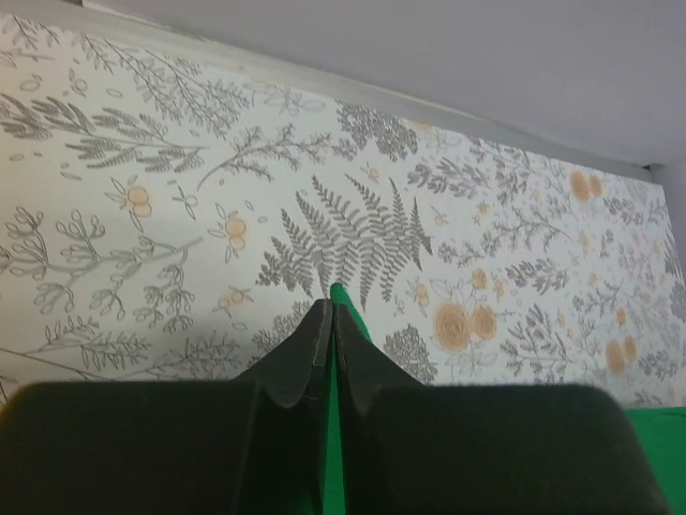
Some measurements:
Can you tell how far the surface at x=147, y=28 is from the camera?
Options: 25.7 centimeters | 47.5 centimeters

25.7 centimeters

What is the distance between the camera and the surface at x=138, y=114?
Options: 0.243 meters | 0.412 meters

0.243 meters

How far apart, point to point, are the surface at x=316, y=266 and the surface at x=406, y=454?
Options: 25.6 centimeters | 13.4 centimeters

25.6 centimeters

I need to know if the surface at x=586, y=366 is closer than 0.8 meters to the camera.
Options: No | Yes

Yes

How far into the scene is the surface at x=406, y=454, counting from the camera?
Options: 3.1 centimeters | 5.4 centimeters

3.1 centimeters

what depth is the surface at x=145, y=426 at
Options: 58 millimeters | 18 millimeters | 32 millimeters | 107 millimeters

32 millimeters

